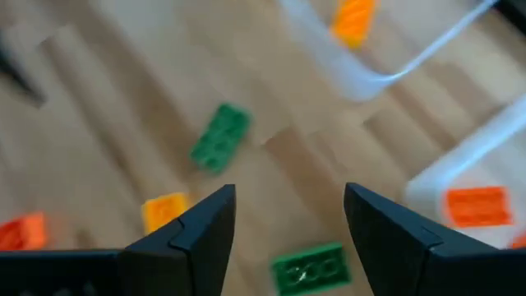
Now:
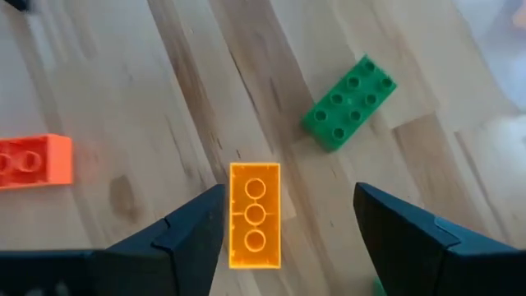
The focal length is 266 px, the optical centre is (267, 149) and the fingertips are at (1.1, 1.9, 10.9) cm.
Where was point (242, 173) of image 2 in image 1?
[154, 207]
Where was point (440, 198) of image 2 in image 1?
[309, 184]
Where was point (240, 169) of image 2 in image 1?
[153, 205]
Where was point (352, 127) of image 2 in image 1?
[229, 152]
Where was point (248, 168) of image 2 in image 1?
[158, 203]
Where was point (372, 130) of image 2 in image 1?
[248, 148]
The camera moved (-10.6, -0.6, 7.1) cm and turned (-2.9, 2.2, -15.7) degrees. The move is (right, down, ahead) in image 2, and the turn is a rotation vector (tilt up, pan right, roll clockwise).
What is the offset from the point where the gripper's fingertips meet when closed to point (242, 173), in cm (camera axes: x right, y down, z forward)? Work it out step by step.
In image 1: (154, 207)
Lens distortion: small
Corrected for the turn = (154, 207) rotated by (2.9, -2.2, 15.7) degrees = (133, 160)
Parallax in x = 133 − 242 = -109 px
Pixels from centre = 133 − 267 = -134 px
Depth = (focal length × move right − pixels from centre × move ahead) ÷ parallax = (266 × (-10.6) − (-134) × 7.1) ÷ (-109) = (-2819.6 − (-951.4)) ÷ (-109) = -1868.2 ÷ (-109) = 17.1 cm
Right of the camera = (x − centre x) × depth ÷ focal length = (242 − 267) × 17.1 ÷ 266 = -1.6 cm
Down from the camera = (y − centre y) × depth ÷ focal length = (173 − 149) × 17.1 ÷ 266 = 1.5 cm
From the fingertips = (right, down, depth) − fingertips = (-1.6, 1.5, 17.1) − (1.1, 1.9, 10.9) = (-2.7, -0.4, 6.2) cm
Between the fingers? no
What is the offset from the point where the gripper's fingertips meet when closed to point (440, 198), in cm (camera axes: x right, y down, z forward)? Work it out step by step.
In image 1: (309, 184)
Lens distortion: small
Corrected for the turn = (309, 184) rotated by (2.9, -2.2, 15.7) degrees = (289, 179)
Parallax in x = 289 − 440 = -151 px
Pixels from centre = 289 − 267 = 22 px
Depth = (focal length × move right − pixels from centre × move ahead) ÷ parallax = (266 × (-10.6) − 22 × 7.1) ÷ (-151) = (-2819.6 − 156.2) ÷ (-151) = -2975.8 ÷ (-151) = 19.7 cm
Right of the camera ≈ 13.0 cm
Down from the camera ≈ 3.7 cm
From the fingertips = (right, down, depth) − fingertips = (13.0, 3.7, 19.7) − (1.1, 1.9, 10.9) = (11.9, 1.8, 8.8) cm
Between the fingers? no
